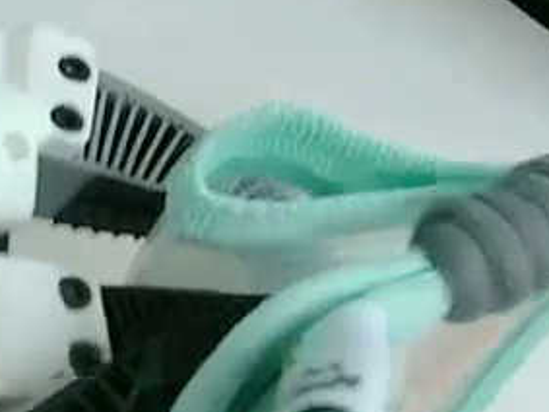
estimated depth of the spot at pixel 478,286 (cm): 12.3
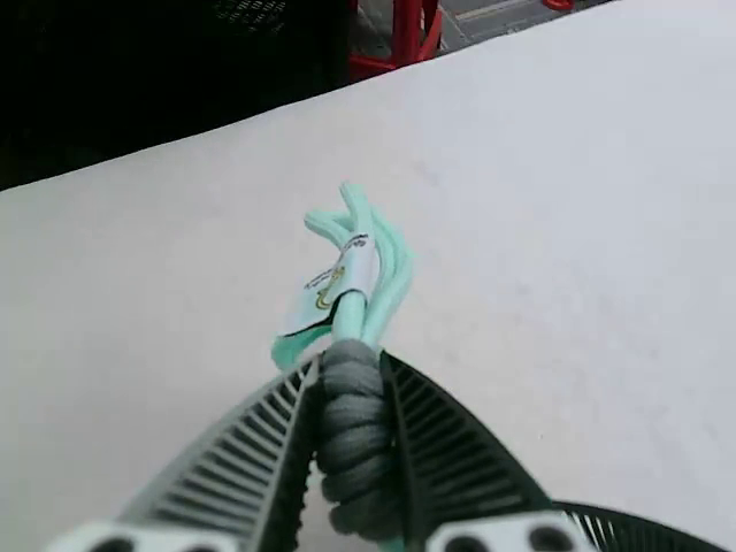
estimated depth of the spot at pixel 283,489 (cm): 9.1
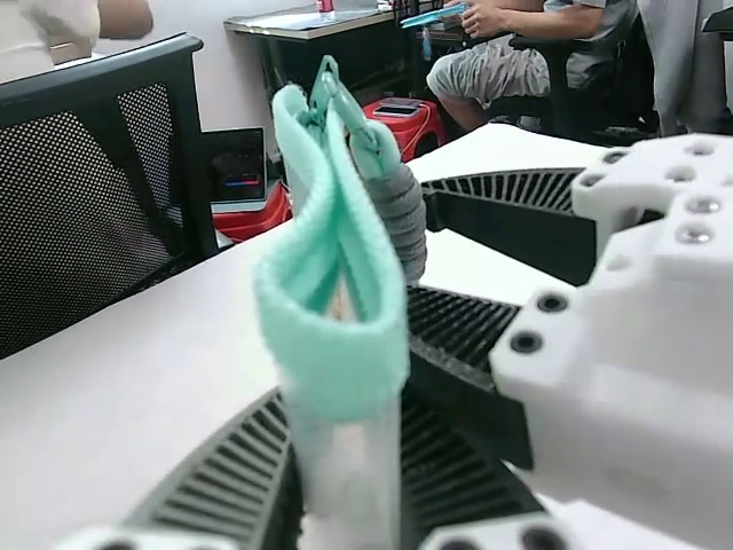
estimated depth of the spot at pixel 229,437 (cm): 10.0
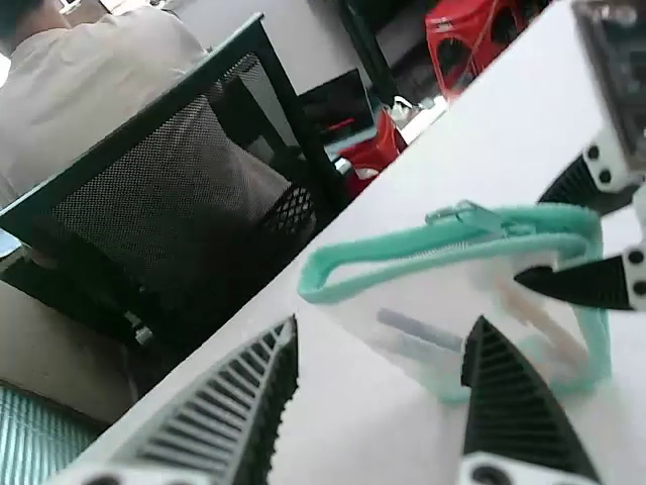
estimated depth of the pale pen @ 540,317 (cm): 24.9
